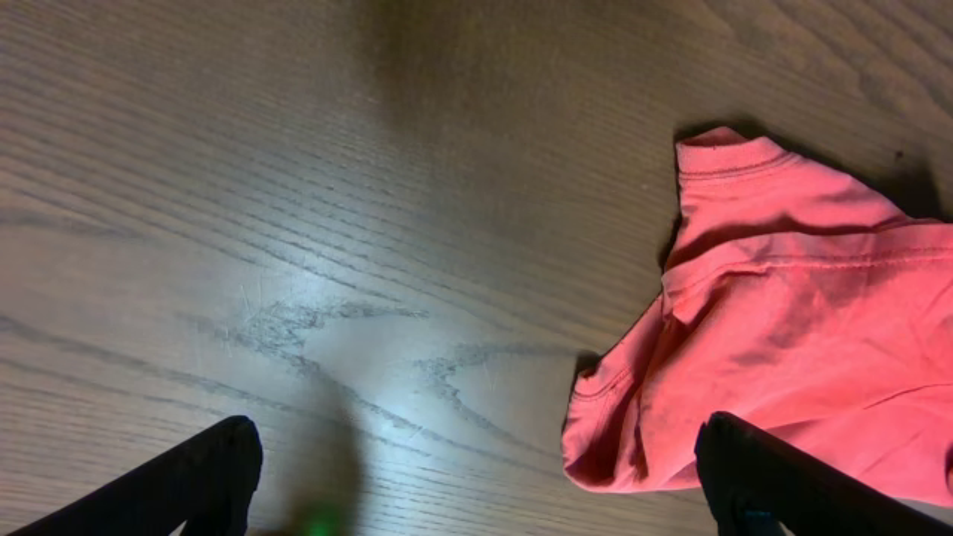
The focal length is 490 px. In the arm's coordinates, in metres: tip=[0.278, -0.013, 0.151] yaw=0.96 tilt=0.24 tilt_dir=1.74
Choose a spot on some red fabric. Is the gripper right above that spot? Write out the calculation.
Red fabric: at (792, 334)
Going straight down, the gripper lands at: (424, 244)
Gap right in the picture ≈ 0.183 m
Gap up in the picture ≈ -0.040 m
Picture right, in the arm's axes = (cos(yaw), sin(yaw)) = (cos(0.96), sin(0.96)) = (0.574, 0.819)
Picture up, in the arm's axes = (-sin(yaw), cos(yaw)) = (-0.819, 0.574)
Move = gap right × picture right + gap up × picture up = 0.183 × (0.574, 0.819) + (-0.040) × (-0.819, 0.574) = (0.138, 0.127) m
Goal = tip + move = (0.278, -0.013) + (0.138, 0.127) = (0.416, 0.114) m
Length of the move = √(0.138² + 0.127²) = 0.188 m
Lined up (within 0.02 m)? 0.188 ≥ 0.02, so no
